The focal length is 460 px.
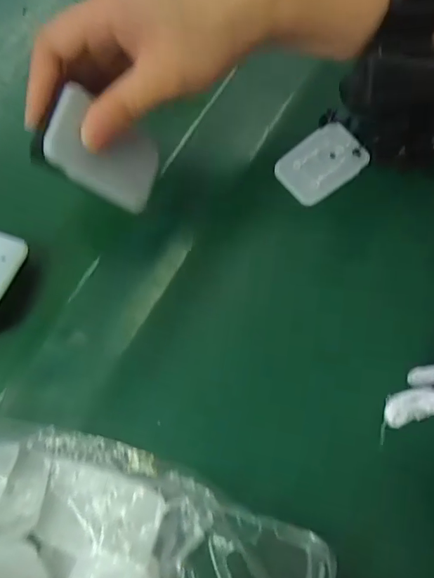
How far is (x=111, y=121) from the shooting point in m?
0.238

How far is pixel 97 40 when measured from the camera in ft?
0.762

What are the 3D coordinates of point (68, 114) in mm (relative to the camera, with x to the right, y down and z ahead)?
(-77, -91, 238)

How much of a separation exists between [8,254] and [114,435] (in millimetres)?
137

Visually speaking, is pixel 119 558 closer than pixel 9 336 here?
Yes

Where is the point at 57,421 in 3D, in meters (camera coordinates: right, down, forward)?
(-0.099, 0.082, 0.284)

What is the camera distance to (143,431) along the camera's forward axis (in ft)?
0.965

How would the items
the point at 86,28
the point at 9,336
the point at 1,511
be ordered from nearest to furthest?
the point at 86,28 → the point at 1,511 → the point at 9,336

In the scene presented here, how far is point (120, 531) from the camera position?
261mm

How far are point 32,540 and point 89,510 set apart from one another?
0.106ft

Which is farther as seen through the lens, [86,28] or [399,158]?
[399,158]

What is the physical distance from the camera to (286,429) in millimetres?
324

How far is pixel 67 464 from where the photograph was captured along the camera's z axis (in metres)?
0.276

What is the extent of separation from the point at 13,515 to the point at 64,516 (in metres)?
0.027

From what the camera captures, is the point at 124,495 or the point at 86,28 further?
the point at 124,495

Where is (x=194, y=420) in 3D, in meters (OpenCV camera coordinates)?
(-0.016, 0.090, 0.313)

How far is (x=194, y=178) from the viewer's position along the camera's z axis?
0.369 m

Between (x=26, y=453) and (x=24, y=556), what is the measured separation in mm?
54

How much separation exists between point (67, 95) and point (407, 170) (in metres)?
0.258

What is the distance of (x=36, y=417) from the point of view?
0.284m

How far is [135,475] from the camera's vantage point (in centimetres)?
27.8

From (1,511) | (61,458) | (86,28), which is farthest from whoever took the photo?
(61,458)

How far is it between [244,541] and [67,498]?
107 mm
